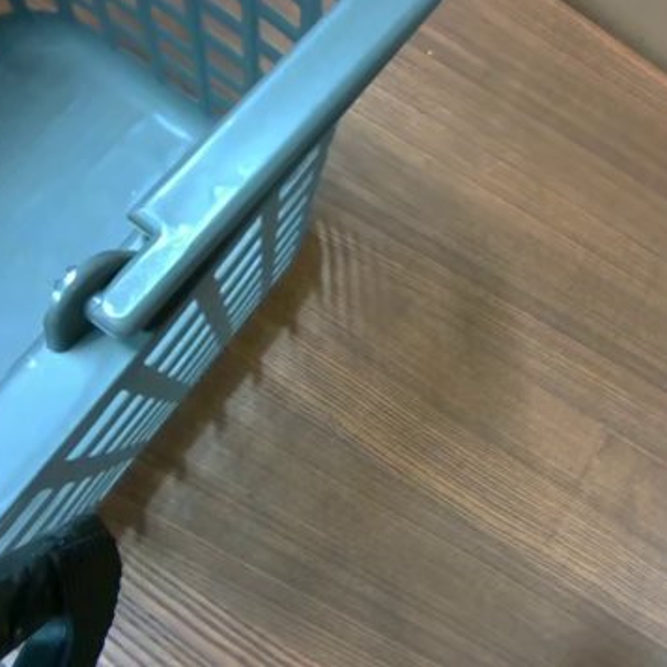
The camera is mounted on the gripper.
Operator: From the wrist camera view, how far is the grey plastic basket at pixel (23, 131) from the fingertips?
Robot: ~38.7 centimeters.
